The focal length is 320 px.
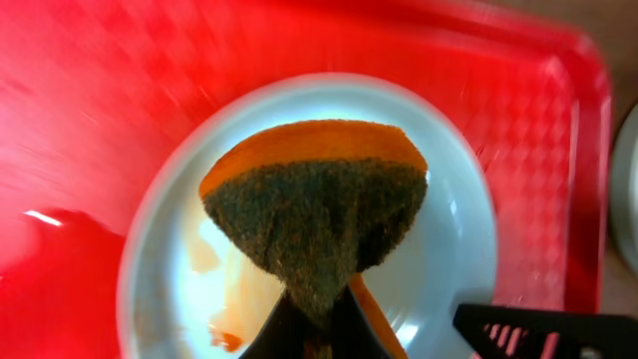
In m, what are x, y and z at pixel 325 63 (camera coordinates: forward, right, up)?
(0.167, 0.003, 0.061)

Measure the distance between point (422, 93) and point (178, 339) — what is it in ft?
0.592

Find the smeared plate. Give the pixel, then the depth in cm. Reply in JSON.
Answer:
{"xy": [454, 249], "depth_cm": 19.6}

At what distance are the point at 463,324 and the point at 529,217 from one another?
0.298ft

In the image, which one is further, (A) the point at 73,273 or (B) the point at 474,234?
(B) the point at 474,234

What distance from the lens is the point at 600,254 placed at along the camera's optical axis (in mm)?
223

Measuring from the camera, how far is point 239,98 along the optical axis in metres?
0.154

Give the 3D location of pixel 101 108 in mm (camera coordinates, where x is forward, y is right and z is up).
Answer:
(136, -93, 31)

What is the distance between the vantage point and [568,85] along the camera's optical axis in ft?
0.735

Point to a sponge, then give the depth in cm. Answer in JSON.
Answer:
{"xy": [314, 199], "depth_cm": 7.4}

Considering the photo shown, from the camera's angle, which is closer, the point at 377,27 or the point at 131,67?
the point at 131,67

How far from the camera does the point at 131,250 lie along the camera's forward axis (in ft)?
0.467

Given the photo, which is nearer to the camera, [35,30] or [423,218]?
[35,30]

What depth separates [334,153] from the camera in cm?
7.6

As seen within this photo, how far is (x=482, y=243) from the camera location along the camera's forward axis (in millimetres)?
203

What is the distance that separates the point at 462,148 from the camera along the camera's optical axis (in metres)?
0.195

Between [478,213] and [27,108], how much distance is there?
232 mm

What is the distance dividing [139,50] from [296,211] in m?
0.117

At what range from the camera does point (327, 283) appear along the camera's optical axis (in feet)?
0.249
